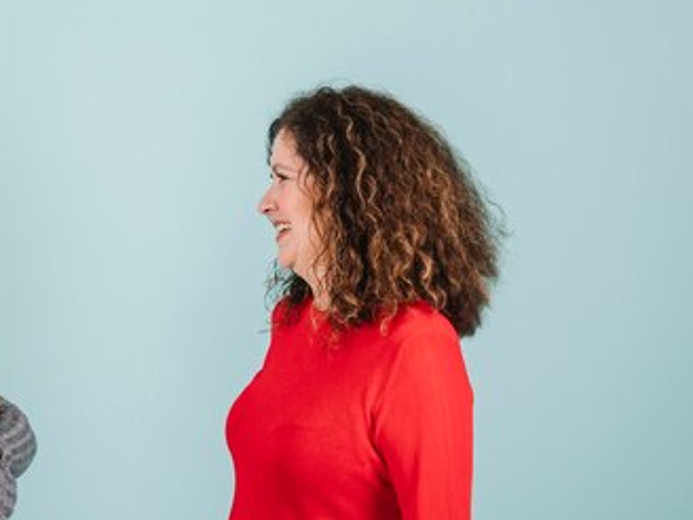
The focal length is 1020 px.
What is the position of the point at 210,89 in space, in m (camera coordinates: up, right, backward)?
(0.43, -0.34, -2.58)

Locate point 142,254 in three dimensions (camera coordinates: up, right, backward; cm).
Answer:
(1, -52, -259)

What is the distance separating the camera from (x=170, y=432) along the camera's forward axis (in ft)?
8.72

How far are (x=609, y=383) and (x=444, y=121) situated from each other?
0.83m

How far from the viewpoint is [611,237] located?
2723mm

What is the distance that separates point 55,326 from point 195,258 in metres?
0.39

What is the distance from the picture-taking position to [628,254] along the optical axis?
8.96 feet

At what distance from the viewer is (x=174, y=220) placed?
102 inches

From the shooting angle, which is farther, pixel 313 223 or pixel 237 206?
pixel 237 206

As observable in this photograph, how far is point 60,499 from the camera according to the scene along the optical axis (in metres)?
2.64

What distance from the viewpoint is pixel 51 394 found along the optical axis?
2591mm

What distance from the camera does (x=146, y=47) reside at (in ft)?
8.41

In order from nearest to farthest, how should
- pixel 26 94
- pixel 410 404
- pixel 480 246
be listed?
pixel 410 404
pixel 480 246
pixel 26 94

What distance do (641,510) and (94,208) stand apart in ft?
5.52

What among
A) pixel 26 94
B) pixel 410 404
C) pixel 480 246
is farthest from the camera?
pixel 26 94

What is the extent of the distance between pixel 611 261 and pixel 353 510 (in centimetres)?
152

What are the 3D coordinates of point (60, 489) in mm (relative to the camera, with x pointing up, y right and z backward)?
(-598, -747, -2638)

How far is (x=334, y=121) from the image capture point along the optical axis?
1.53 m

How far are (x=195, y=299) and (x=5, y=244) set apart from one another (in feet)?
1.61

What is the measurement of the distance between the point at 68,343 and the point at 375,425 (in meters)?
1.44

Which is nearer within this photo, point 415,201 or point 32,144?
point 415,201

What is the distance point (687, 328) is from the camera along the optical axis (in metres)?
2.78

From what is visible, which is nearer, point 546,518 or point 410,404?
point 410,404
